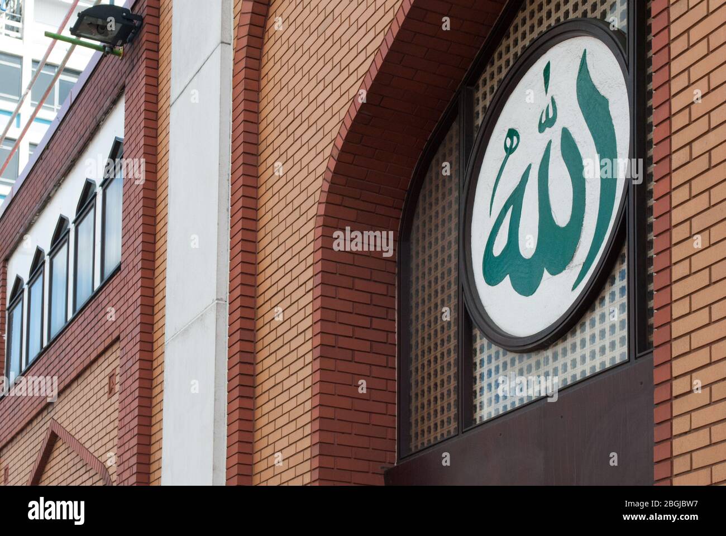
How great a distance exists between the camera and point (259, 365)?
8.17 m

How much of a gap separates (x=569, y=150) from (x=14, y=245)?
10.7 metres

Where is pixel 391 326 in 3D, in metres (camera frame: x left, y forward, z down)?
(-0.17, 7.66, 0.35)

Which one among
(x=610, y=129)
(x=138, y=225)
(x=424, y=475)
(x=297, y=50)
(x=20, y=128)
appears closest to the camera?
(x=610, y=129)

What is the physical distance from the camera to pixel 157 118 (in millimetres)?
10523

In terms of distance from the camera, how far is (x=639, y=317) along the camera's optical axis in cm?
536

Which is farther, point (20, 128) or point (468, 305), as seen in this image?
point (20, 128)

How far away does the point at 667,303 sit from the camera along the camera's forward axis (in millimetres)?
4629

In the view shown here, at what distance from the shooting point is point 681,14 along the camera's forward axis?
4754 millimetres

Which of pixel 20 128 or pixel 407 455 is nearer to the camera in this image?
pixel 407 455

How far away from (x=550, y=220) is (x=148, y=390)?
4623 millimetres

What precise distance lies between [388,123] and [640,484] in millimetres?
3120

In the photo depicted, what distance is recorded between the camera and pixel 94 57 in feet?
41.8

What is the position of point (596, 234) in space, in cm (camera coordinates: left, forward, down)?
(-107, 582, -15)

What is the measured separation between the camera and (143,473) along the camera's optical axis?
9641 millimetres

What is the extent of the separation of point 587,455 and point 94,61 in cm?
850

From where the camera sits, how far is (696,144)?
180 inches

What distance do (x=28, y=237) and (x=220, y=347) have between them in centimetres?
731

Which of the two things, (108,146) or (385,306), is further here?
(108,146)

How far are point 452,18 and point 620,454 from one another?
2819mm

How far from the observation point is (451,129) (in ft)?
24.7

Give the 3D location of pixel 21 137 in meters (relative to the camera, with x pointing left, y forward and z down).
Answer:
(4.22, 15.72, -1.62)

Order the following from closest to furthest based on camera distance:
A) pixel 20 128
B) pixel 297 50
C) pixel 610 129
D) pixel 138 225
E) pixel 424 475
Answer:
pixel 610 129
pixel 424 475
pixel 297 50
pixel 138 225
pixel 20 128
